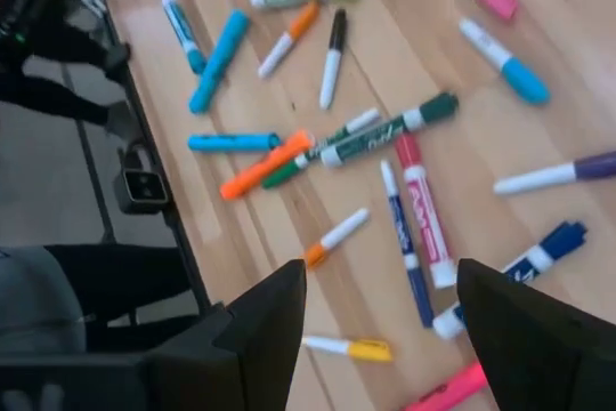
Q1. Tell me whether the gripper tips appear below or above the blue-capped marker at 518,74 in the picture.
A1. below

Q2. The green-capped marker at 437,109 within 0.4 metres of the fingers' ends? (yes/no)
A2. yes

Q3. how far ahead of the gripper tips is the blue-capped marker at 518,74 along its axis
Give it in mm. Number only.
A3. 173

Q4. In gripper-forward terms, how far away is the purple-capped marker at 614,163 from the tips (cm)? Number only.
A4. 12.5

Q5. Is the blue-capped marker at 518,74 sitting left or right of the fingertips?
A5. right

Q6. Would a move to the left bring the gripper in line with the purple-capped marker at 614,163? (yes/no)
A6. no

